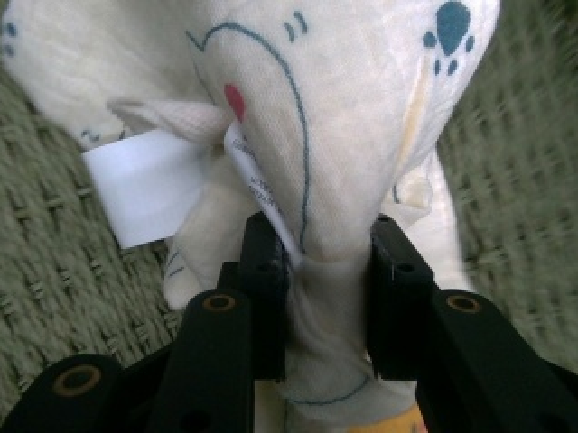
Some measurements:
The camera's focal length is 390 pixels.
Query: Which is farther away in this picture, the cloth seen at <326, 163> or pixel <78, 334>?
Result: Looks like pixel <78, 334>.
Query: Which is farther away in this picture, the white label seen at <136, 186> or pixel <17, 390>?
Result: Looks like pixel <17, 390>.
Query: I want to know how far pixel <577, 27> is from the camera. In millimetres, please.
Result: Maybe 137 millimetres.
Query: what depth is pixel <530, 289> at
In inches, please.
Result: Roughly 5.8 inches.
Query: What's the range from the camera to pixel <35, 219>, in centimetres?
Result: Pixel <35, 219> sits about 12.6 centimetres away.
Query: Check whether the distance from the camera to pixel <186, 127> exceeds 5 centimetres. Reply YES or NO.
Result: YES
